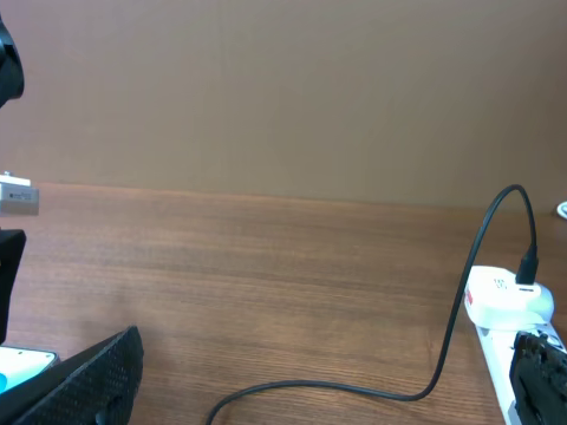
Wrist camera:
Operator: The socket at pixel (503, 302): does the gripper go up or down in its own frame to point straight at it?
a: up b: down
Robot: b
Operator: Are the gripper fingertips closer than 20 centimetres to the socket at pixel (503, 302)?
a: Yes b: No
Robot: b
